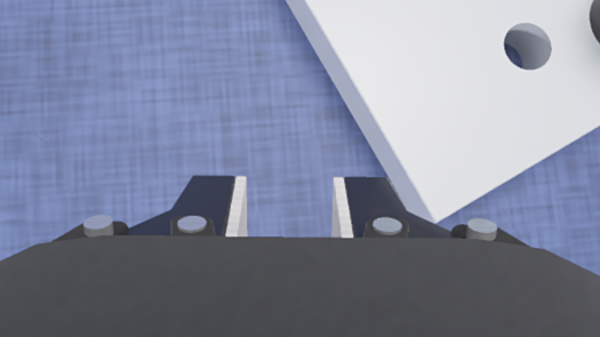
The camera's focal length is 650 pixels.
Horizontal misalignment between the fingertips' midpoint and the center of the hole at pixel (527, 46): 10.7 cm
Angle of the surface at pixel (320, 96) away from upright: 90 deg
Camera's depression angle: 82 deg
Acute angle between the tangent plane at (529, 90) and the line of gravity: 90 deg
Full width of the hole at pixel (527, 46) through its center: 1.7 cm
